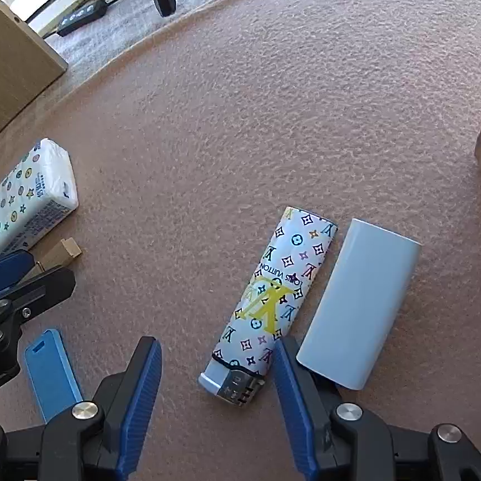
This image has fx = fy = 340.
**Quick question, how long is the patterned lighter at column 289, row 264, in cm? Number only.**
8.0

**How much is the width of the patterned lighter at column 289, row 264, in cm? Number only.**
2.2

**How far is the patterned lighter at column 289, row 264 located from the white charger at column 373, row 271, in cm? Number only.**
4.0

